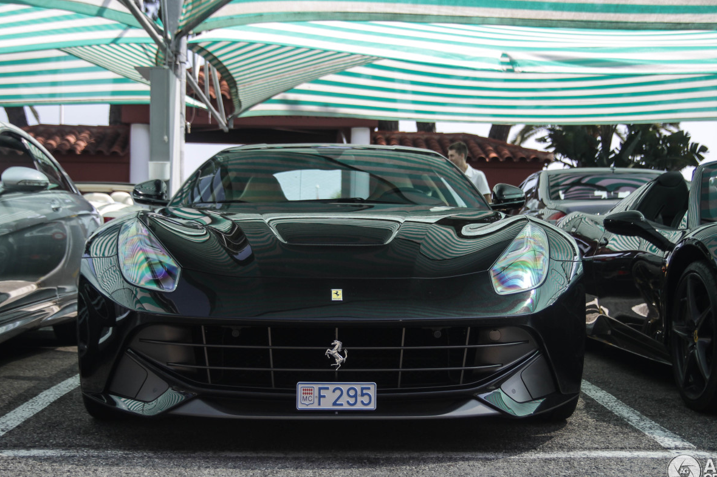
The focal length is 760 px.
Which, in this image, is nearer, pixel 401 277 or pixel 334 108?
pixel 401 277

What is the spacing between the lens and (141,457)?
8.31ft

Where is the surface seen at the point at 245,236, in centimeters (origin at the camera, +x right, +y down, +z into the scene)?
(-43, -1, 291)

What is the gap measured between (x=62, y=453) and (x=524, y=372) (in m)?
1.57

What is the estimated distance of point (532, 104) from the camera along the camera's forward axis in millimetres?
13569

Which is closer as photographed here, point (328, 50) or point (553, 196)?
point (553, 196)

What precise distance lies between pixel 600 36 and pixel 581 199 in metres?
2.79

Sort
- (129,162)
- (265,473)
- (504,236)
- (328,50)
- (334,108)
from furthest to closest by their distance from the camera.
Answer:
(129,162) > (334,108) > (328,50) > (504,236) > (265,473)

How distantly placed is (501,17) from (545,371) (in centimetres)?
500

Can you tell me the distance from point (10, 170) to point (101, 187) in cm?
535

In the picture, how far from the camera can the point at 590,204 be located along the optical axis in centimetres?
732

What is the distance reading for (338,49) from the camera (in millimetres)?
9234

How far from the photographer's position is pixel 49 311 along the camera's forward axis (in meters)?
4.44

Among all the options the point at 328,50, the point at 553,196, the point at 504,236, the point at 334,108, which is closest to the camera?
the point at 504,236

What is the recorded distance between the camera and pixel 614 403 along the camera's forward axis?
341 centimetres

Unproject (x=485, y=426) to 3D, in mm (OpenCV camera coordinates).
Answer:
(493, 730, 2955)

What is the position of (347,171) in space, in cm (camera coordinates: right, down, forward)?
(-6, -35, 392)

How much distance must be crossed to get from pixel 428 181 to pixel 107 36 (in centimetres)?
684

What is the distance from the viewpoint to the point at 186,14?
24.5ft

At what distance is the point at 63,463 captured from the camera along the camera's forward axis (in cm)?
245

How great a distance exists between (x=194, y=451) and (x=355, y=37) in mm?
7210

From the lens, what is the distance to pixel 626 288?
13.3ft

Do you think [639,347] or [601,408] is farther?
[639,347]
